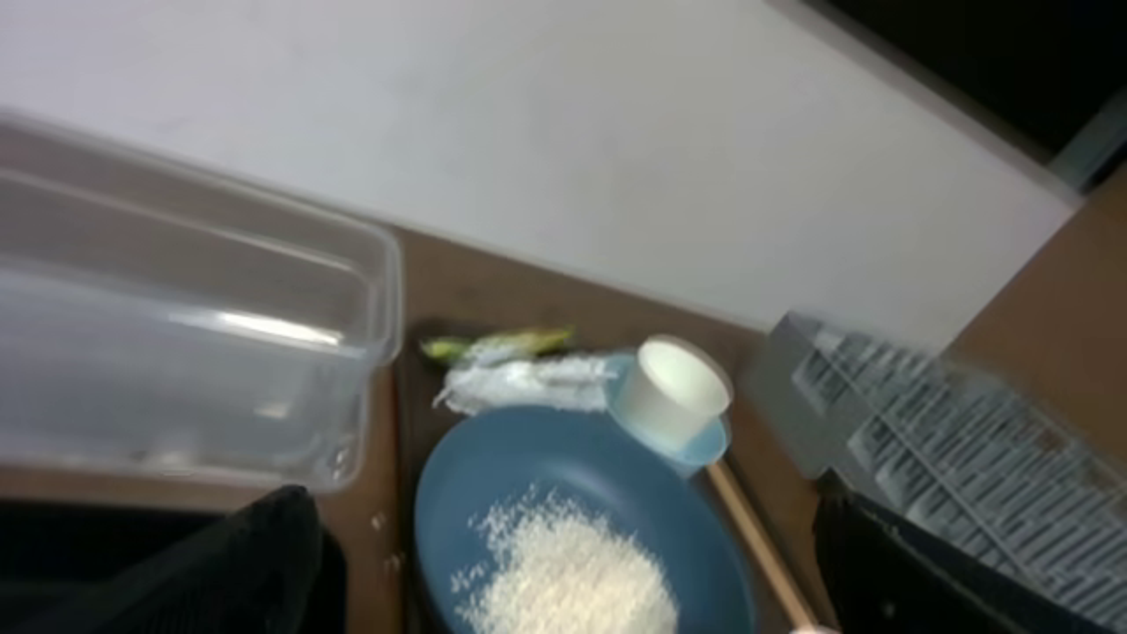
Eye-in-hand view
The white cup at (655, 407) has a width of 6 cm.
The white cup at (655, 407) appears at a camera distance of 40 cm.
